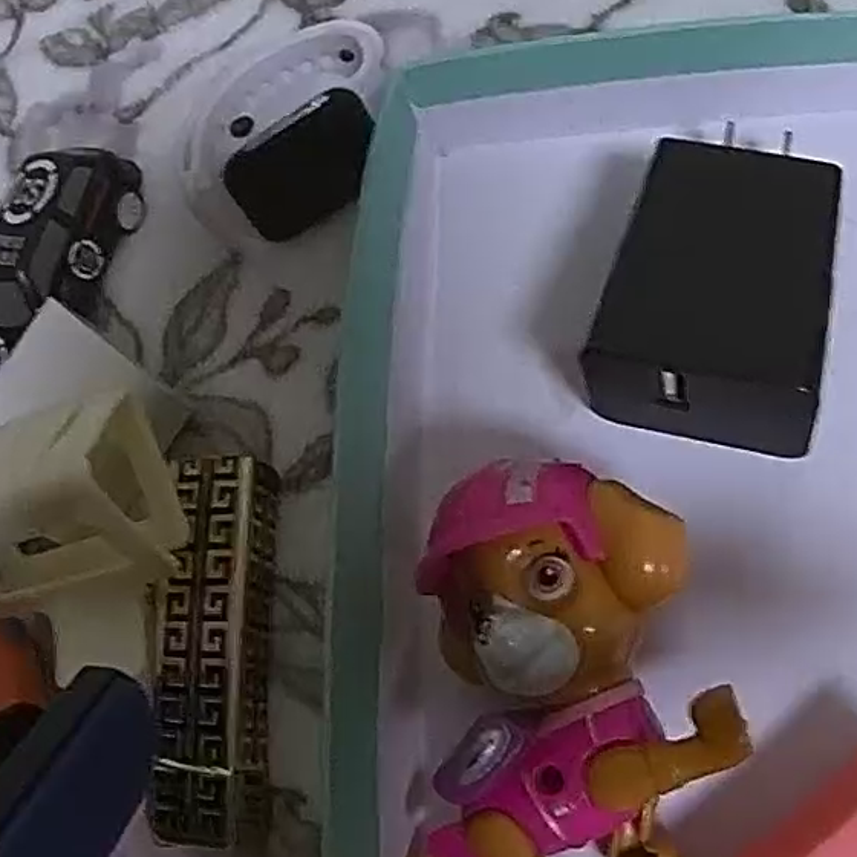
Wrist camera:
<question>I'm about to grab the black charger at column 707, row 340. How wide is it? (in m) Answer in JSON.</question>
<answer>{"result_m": 0.039}</answer>
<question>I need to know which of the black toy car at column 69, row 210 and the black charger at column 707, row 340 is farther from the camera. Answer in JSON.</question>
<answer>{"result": "black toy car"}</answer>
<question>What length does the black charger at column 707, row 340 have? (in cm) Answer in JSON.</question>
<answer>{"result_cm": 5.6}</answer>
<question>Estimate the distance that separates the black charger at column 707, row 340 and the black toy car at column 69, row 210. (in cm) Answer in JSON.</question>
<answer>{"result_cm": 16.0}</answer>
